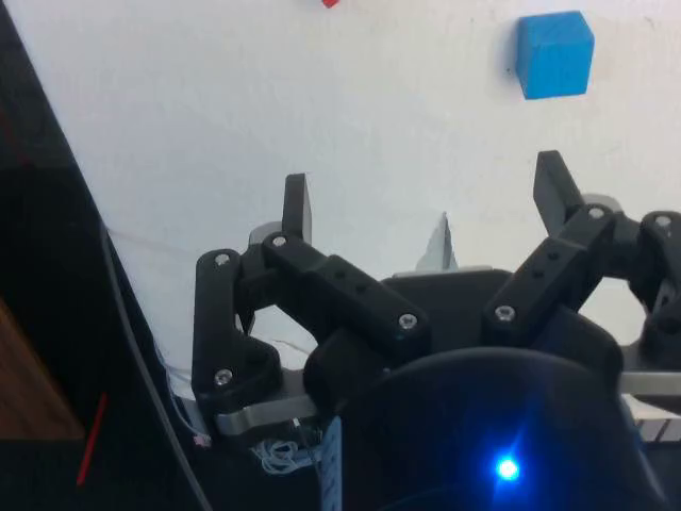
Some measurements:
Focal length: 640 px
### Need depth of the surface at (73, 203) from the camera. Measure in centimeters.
140.8 centimeters

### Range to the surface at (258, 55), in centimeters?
56.8 centimeters

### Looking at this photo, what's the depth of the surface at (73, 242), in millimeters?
1352 millimeters

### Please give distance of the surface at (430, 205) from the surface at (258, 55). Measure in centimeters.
23.8 centimeters

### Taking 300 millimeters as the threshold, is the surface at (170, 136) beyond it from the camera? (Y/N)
Y

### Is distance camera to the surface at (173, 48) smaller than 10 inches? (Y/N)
N

